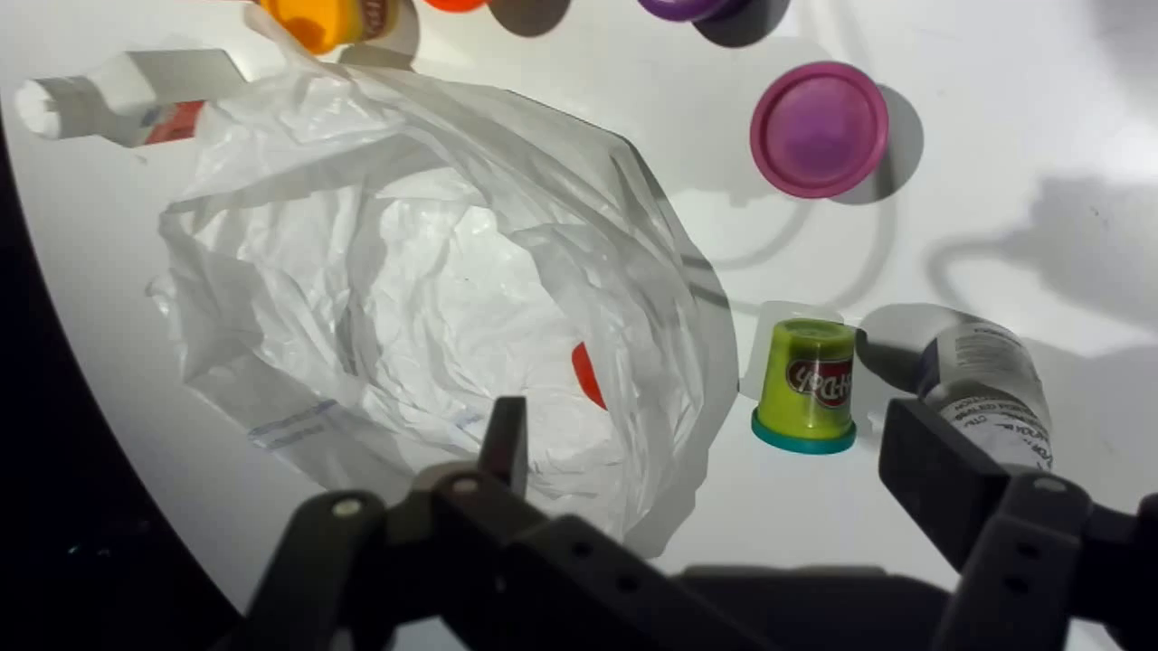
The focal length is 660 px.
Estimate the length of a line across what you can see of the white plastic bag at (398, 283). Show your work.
True size ≈ 31.6 cm
Opposite edges: (168, 209), (703, 381)
Size in pixels = sqrt((703 - 168)^2 + (381 - 209)^2) = 562 px
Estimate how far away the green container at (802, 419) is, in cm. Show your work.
True size ≈ 3.8 cm
Opposite edges: (764, 386), (851, 386)
Size in pixels = 851 - 764 = 87 px
Depth = focal length * true size / size in pixels = 660 * 3.8 / 87 = 28.8 cm
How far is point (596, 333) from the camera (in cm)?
33.6
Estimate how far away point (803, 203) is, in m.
0.32
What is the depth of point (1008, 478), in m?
0.12
